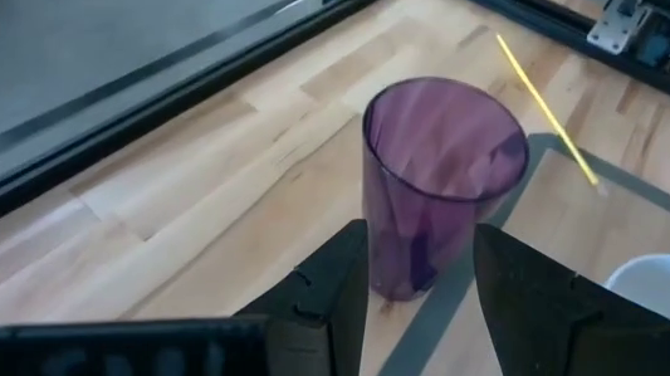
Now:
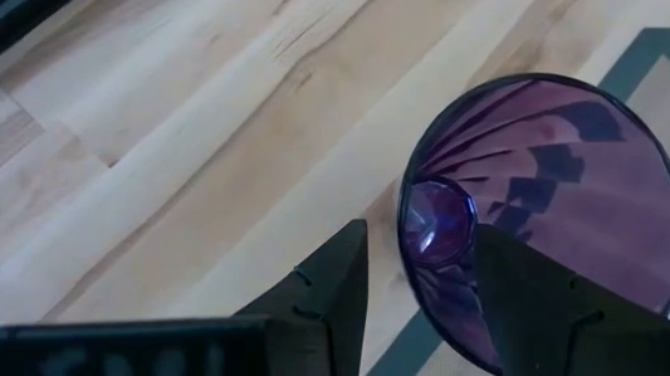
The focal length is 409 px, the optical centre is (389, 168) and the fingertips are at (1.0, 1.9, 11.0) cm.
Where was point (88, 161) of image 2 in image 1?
[128, 238]
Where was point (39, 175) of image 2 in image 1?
[87, 250]
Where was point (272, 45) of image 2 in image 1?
[272, 158]
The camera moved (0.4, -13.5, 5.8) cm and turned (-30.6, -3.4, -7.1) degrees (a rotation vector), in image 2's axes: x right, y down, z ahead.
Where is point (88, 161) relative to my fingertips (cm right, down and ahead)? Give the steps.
Same point in image 1: (128, 238)
Lens distortion: small
Corrected for the turn = (128, 238) rotated by (30.6, 3.4, 7.1) degrees = (150, -20)
Disparity in y = -20 - 161 = -181 px
Pixels from centre = -20 - 168 = -188 px
Depth = (focal length * move down - pixels from centre * move ahead) / disparity = (409 * (-13.5) - (-188) * 5.8) / (-181) = (-5521.5 - (-1090.4)) / (-181) = -4431.1 / (-181) = 24.5 cm
Right of the camera: about -18.3 cm
Down from the camera: about -0.4 cm
Offset = (right, down, depth) - fingertips = (-18.3, -0.4, 24.5) - (1.0, 1.9, 11.0) = (-19.3, -2.3, 13.5) cm
If I closed now, would that point be between the fingertips? no
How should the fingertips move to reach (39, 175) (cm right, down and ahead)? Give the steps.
Same point in image 1: (87, 250)
Lens distortion: small
Corrected for the turn = (87, 250) rotated by (30.6, 3.4, 7.1) degrees = (112, -12)
Disparity in y = -12 - 175 = -187 px
Pixels from centre = -12 - 168 = -180 px
Depth = (focal length * move down - pixels from centre * move ahead) / disparity = (409 * (-13.5) - (-180) * 5.8) / (-187) = (-5521.5 - (-1044)) / (-187) = -4477.5 / (-187) = 23.9 cm
Right of the camera: about -20.7 cm
Down from the camera: about 0.4 cm
Offset = (right, down, depth) - fingertips = (-20.7, 0.4, 23.9) - (1.0, 1.9, 11.0) = (-21.7, -1.5, 12.9) cm
If I closed now, would that point be between the fingertips? no
